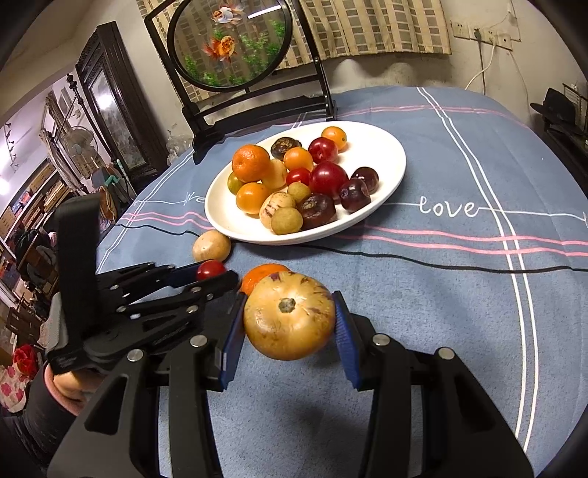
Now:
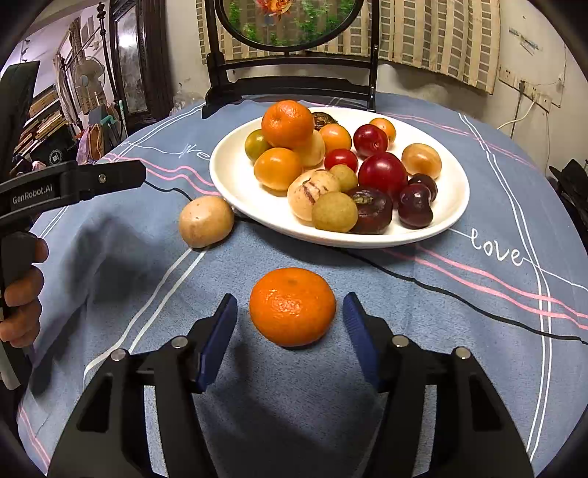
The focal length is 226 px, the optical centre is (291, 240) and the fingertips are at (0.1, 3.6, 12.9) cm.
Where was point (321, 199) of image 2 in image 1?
[274, 215]
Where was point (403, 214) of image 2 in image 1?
[345, 206]
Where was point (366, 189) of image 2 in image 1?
[313, 195]
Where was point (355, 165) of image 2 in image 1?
[308, 178]
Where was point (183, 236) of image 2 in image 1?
[198, 263]
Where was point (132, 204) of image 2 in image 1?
[157, 250]
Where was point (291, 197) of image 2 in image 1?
[261, 217]
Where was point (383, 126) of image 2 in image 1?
[334, 132]
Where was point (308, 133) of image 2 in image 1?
[266, 166]
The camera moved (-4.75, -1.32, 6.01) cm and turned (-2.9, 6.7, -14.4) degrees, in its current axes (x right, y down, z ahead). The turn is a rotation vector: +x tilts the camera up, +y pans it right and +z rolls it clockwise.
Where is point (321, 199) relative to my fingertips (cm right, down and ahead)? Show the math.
Match in image 1: (274, 215)
Lens distortion: small
Corrected for the turn = (274, 215) rotated by (2.9, -6.7, 14.4) degrees = (256, 196)
Disparity in x = 256 - 321 = -65 px
Pixels from centre = 256 - 291 = -35 px
Depth = (focal length * move right - pixels from centre * move ahead) / disparity = (226 * (-4.75) - (-35) * 6.01) / (-65) = (-1073.5 - (-210.35)) / (-65) = -863.15 / (-65) = 13.3 cm
Right of the camera = (x - centre x) * depth / focal length = (321 - 291) * 13.3 / 226 = 1.8 cm
Down from the camera = (y - centre y) * depth / focal length = (199 - 240) * 13.3 / 226 = -2.4 cm
From the fingertips = (right, down, depth) - fingertips = (1.8, -2.4, 13.3) - (0.1, 3.6, 12.9) = (1.7, -6.0, 0.4) cm
Would the fingertips close on that exact spot? no
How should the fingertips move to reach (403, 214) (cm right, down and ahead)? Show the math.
Match in image 1: (345, 206)
Lens distortion: too large to triangulate
Depth by eye ~ 15.0 cm
Right of the camera ~ 8.2 cm
Down from the camera ~ -1.8 cm
From the fingertips = (right, down, depth) - fingertips = (8.2, -1.8, 15.0) - (0.1, 3.6, 12.9) = (8.1, -5.4, 2.1) cm
Would the fingertips close on that exact spot? no
